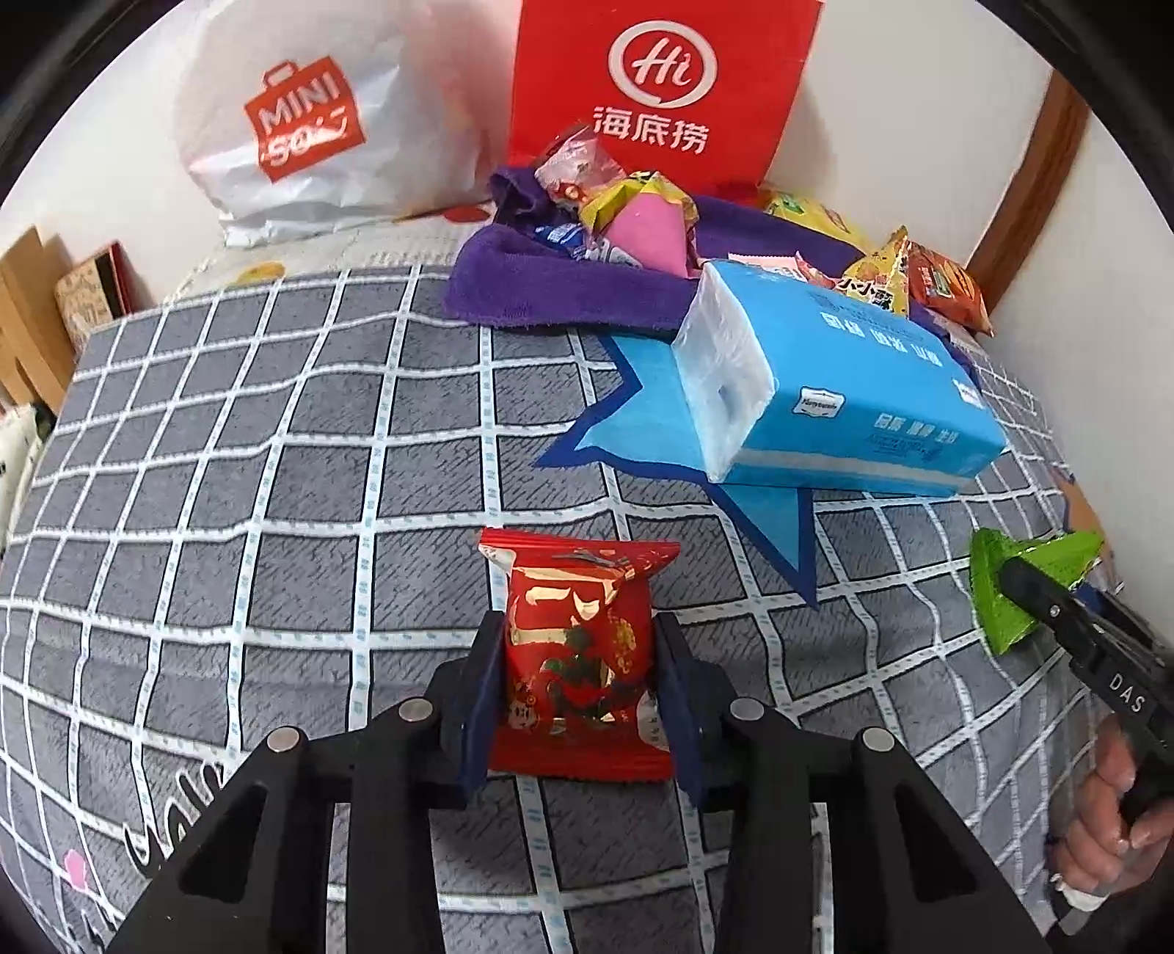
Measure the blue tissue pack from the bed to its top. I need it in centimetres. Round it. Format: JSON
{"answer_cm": 6}
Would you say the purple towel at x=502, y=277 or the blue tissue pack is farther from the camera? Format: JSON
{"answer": "purple towel"}
